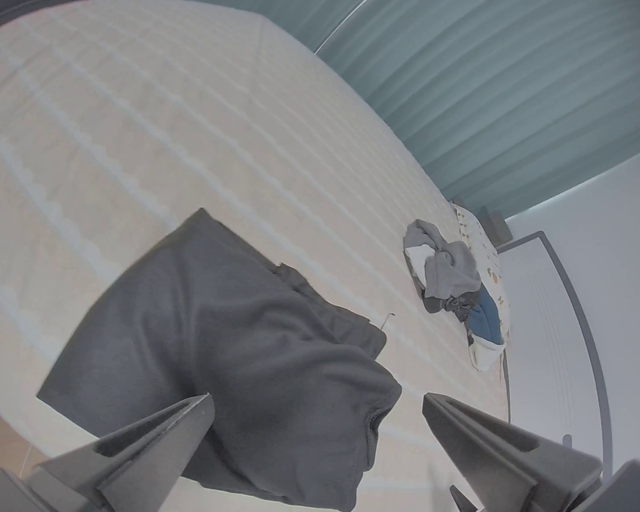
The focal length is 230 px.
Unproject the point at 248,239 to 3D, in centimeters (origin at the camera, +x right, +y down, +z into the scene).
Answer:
(-8.0, -2.0, 25.1)

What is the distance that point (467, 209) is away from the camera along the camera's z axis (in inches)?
61.72

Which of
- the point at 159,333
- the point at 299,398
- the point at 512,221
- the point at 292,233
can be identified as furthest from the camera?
the point at 512,221

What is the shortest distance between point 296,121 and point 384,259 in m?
0.338

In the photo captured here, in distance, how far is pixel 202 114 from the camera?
0.957 feet

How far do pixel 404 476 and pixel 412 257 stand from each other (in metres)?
0.414

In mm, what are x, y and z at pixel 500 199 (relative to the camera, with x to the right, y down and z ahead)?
(1309, -449, 1408)

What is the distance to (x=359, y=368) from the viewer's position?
24.3cm

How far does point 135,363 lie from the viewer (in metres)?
0.120

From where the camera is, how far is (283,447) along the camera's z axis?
156 millimetres

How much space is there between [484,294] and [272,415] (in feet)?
2.231

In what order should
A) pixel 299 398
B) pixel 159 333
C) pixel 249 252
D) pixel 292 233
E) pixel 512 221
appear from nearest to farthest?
pixel 159 333
pixel 299 398
pixel 249 252
pixel 292 233
pixel 512 221

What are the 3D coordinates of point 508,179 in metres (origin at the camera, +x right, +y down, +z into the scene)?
(1.283, -0.562, 1.284)

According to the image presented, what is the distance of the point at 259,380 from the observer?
0.569 ft

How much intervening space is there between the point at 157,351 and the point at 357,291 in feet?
0.872

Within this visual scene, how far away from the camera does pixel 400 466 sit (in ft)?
0.780

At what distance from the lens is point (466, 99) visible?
1.079 meters

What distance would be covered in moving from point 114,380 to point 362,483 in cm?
29.0

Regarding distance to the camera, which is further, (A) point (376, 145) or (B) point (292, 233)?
(A) point (376, 145)

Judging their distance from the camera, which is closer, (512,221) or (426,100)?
(426,100)

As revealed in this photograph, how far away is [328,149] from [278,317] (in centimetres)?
40.4

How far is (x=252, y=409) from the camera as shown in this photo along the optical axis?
0.516ft

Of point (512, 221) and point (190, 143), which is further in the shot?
point (512, 221)
